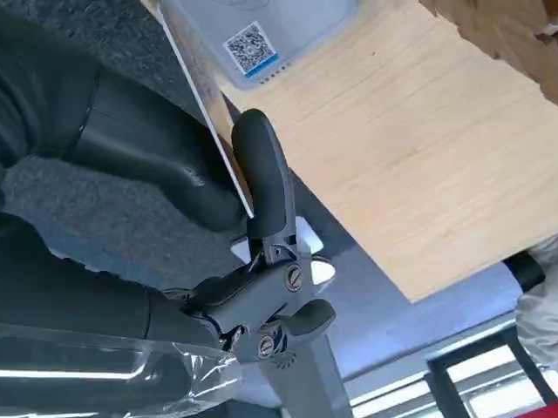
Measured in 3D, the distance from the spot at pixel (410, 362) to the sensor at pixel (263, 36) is 3.397 meters.
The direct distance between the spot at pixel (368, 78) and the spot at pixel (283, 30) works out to 0.093 meters.
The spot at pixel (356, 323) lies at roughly 2.392 meters from the camera.
